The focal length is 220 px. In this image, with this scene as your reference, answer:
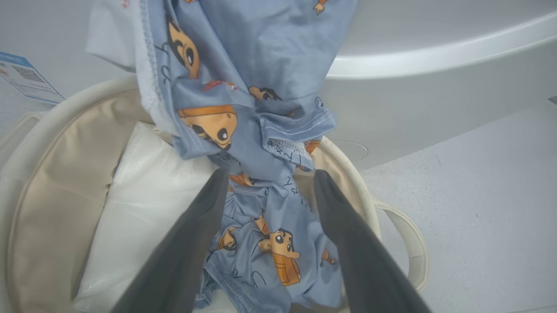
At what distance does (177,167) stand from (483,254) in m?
0.857

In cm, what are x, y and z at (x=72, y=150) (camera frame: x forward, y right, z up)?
(20.0, -19.8, 0.5)

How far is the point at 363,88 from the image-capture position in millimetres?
219

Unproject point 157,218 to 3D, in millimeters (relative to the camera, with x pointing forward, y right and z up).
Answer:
(213, -120, -62)

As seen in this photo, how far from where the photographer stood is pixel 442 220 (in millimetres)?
596

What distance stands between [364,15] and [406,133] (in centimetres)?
19.2

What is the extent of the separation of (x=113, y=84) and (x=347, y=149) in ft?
1.065

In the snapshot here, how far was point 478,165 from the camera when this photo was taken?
75.9 cm

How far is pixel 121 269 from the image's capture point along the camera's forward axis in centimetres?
20.5

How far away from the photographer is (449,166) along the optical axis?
69.3cm

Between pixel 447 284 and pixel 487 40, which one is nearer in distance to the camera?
pixel 487 40

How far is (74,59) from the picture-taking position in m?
0.207

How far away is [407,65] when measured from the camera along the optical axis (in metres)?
0.196

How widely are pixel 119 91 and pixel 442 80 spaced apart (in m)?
0.303

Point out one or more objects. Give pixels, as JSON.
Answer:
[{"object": "clothes", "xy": [269, 217]}]

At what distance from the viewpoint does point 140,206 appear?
21.8cm

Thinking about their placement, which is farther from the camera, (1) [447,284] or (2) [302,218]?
(1) [447,284]

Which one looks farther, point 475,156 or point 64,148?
point 475,156
